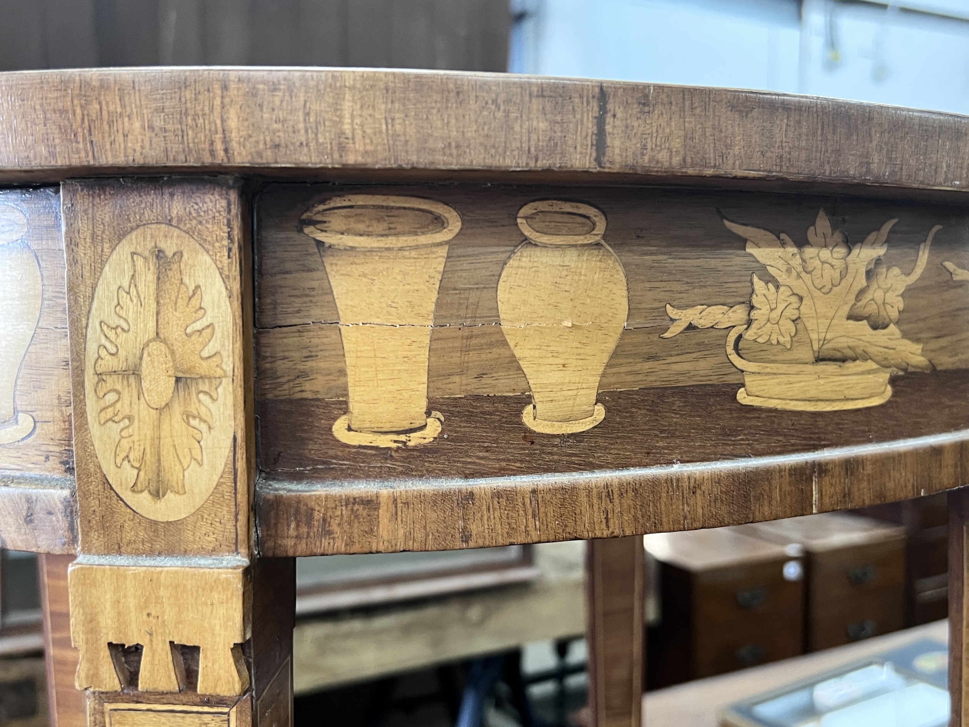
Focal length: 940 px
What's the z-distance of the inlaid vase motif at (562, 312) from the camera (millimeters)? 248 millimetres
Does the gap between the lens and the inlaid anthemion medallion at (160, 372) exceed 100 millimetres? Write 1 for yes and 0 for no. 1
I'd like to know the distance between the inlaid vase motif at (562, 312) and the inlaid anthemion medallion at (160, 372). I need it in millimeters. 103 millimetres
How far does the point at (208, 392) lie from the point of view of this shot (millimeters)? 230 millimetres
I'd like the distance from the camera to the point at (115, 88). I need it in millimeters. 221 millimetres
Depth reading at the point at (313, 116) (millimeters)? 221 millimetres
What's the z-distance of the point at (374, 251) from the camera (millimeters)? 240 millimetres
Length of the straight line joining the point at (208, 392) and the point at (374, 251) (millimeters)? 55 millimetres
